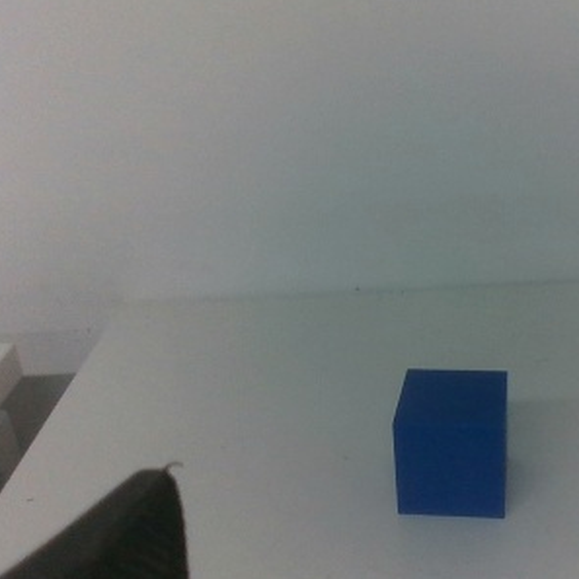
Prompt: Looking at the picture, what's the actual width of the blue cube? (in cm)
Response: 5.0

